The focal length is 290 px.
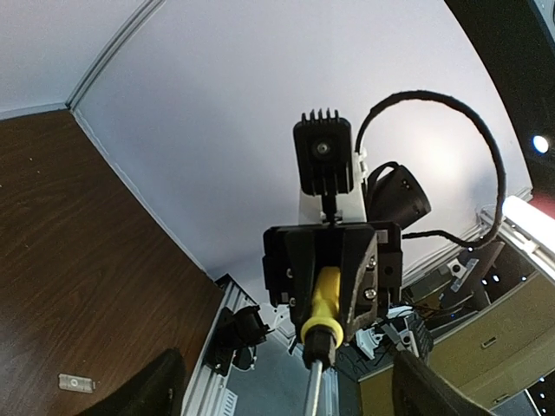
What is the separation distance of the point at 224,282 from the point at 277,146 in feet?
1.411

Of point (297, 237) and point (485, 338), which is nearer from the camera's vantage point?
point (297, 237)

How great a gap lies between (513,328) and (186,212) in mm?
2761

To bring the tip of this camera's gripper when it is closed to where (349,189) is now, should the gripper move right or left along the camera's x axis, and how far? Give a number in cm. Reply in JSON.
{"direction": "right", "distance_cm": 4.0}

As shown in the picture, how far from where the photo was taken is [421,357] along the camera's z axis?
65.7 cm

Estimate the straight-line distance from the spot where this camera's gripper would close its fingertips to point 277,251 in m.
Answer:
0.111

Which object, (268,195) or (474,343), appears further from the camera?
(474,343)

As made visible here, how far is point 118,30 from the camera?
573 mm

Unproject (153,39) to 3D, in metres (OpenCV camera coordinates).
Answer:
(-0.343, -0.459, 0.610)

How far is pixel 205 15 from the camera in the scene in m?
0.583

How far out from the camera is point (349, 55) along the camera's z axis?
23.69 inches

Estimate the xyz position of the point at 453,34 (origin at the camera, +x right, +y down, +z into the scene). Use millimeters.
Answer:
(419, -452, 545)

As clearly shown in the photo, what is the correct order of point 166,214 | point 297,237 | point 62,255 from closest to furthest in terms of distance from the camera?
point 297,237 < point 62,255 < point 166,214

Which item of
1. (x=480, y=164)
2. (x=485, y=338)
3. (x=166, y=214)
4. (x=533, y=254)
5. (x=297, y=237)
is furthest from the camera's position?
(x=485, y=338)

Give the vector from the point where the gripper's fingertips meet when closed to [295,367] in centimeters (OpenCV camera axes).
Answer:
(3.0, 42.3, 74.1)

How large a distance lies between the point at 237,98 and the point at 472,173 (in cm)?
64.5

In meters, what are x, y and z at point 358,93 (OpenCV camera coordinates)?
(0.173, -0.291, 0.635)

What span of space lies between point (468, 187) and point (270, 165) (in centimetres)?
54.3

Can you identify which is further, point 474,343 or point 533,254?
point 474,343

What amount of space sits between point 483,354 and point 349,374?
1385mm

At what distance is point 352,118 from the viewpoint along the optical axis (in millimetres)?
658

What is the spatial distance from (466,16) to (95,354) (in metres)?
3.075

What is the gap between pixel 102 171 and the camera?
649mm

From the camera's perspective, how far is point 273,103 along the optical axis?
0.662 m

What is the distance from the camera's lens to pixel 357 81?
624 mm

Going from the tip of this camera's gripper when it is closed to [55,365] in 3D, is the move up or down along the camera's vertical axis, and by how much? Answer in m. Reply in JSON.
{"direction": "down", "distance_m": 0.175}

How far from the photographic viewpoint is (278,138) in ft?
2.275
